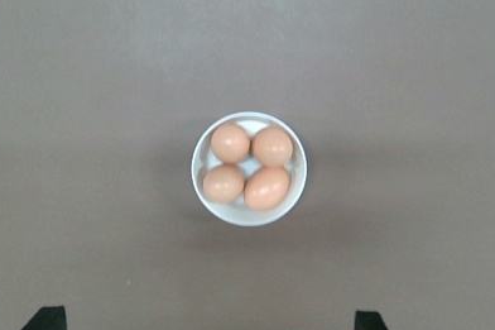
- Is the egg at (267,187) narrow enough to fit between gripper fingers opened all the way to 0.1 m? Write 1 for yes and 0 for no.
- 1
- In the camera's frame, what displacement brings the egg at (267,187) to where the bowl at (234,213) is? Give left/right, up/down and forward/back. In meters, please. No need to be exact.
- left 0.03 m, down 0.03 m and forward 0.02 m
